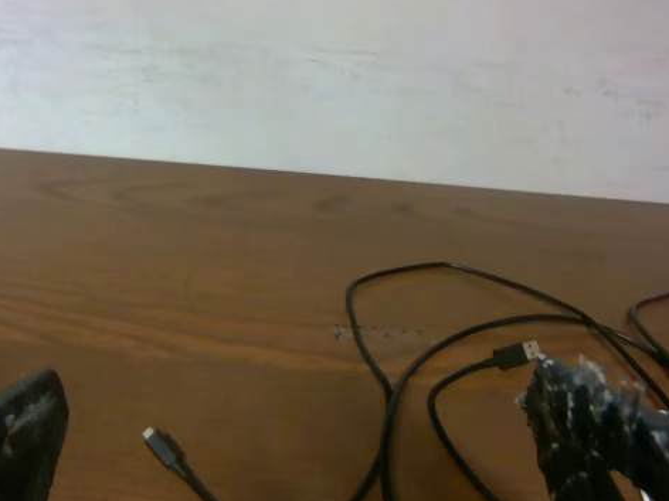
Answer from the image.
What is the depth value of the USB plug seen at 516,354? Roughly 35.4 cm.
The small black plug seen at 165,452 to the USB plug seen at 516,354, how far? Roughly 25.4 cm.
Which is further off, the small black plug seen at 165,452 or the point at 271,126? The point at 271,126.
